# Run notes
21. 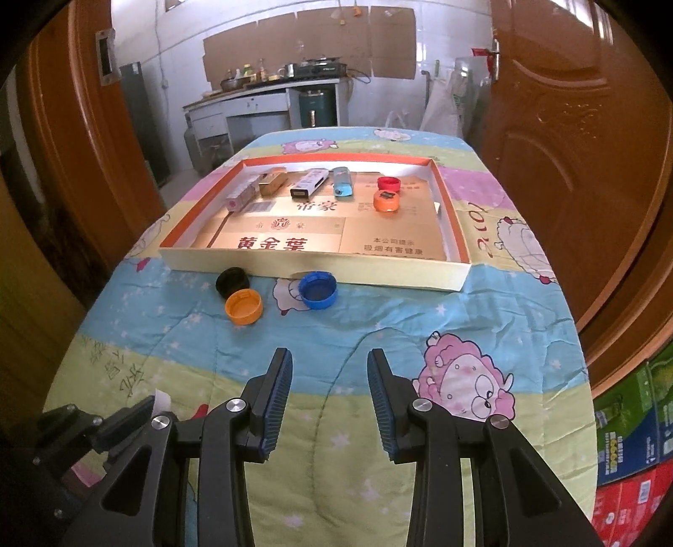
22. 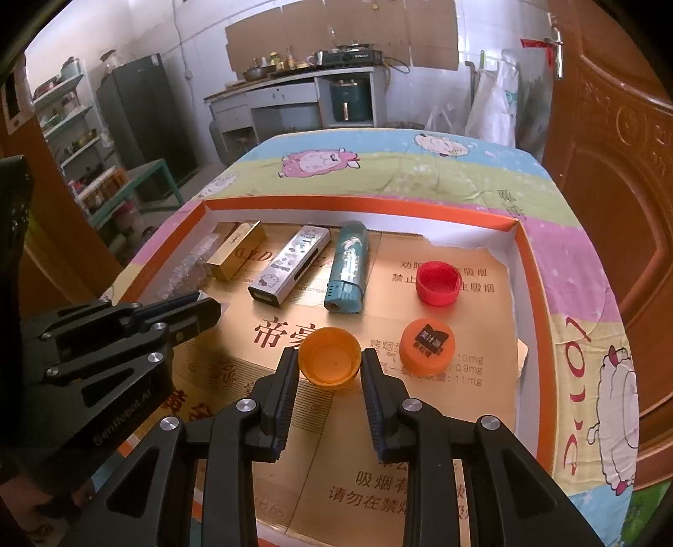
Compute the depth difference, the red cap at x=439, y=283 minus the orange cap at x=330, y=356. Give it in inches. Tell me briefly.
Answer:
Estimated 1.5 in.
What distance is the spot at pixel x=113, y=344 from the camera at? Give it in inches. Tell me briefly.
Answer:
It's about 3.3 in away.
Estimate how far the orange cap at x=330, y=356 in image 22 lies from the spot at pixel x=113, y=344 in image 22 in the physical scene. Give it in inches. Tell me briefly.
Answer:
Estimated: 4.2 in.
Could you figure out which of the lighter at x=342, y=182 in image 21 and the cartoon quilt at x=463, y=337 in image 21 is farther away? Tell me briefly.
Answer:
I'd go with the lighter.
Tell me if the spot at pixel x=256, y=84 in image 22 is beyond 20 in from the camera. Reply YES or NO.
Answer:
YES.
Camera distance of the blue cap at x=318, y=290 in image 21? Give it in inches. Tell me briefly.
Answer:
It's about 8.3 in away.
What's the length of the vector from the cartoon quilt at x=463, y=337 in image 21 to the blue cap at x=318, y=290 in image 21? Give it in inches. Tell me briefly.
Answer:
About 4.8 in, straight-line.
